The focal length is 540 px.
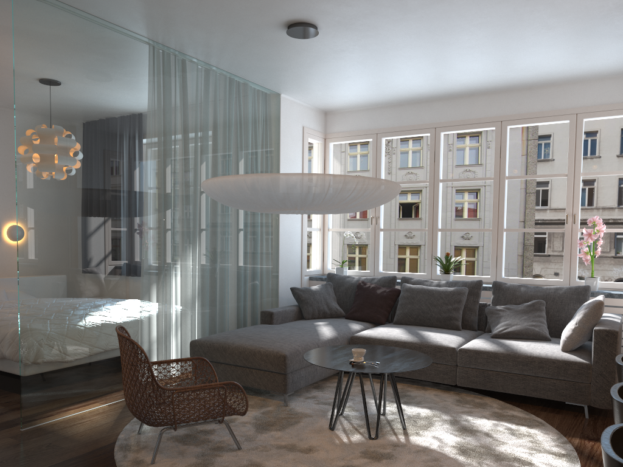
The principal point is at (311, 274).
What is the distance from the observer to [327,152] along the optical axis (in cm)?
652

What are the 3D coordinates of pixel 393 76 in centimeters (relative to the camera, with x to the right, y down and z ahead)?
(77, -186, 505)

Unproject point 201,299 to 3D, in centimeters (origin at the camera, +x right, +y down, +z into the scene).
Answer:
(-98, 23, 481)

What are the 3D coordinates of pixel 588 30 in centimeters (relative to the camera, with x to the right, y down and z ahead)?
(201, -177, 391)

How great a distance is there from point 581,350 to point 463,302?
115 centimetres

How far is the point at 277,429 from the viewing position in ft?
11.4

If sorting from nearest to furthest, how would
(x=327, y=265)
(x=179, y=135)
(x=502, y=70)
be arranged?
(x=179, y=135) < (x=502, y=70) < (x=327, y=265)

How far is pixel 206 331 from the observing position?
489 centimetres

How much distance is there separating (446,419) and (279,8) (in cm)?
302

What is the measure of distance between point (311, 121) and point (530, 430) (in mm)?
4174

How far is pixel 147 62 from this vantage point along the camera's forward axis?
4177 millimetres

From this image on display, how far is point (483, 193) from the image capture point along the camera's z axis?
2328 inches

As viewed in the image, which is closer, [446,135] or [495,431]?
[495,431]

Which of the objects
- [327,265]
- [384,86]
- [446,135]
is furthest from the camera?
[446,135]

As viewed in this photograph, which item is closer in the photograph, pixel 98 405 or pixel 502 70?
pixel 98 405

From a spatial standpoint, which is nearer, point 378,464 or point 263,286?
point 378,464

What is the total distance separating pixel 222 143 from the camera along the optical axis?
16.3ft

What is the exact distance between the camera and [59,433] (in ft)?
11.1

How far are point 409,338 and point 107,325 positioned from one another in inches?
94.8

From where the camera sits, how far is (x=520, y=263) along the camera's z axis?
56619 millimetres

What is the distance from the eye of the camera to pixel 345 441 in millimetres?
3286

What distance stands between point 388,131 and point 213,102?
7.10 ft

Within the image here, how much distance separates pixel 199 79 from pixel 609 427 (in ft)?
13.6
